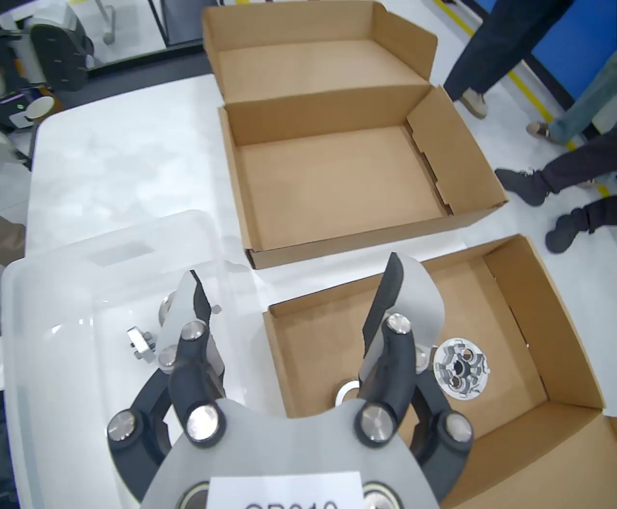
**Is it the small metal fitting at (x=140, y=345) or pixel (x=502, y=259) that's closer to the camera?**
small metal fitting at (x=140, y=345)

**Is it the ribbed metal hub at (x=460, y=369) or the empty cardboard box at (x=338, y=179) that's closer to the camera?**
ribbed metal hub

**Is it pixel (x=114, y=429) or pixel (x=464, y=197) that's closer to the camera?**
pixel (x=114, y=429)

**Is it pixel (x=289, y=114) or pixel (x=522, y=187) that's closer to the camera?**
pixel (x=289, y=114)

**Is it pixel (x=239, y=243) or pixel (x=207, y=110) that's closer to the camera?**
pixel (x=239, y=243)

